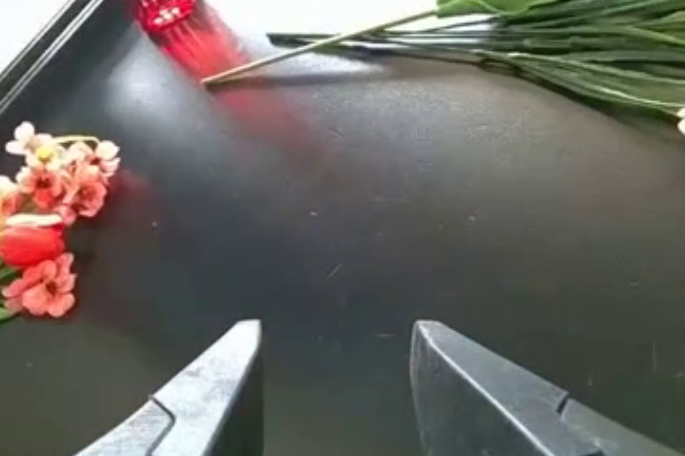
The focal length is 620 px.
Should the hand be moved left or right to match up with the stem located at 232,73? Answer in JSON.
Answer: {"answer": "left"}
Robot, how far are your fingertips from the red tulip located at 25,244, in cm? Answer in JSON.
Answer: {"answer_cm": 35}
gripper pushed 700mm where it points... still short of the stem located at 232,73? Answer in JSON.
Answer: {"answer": false}
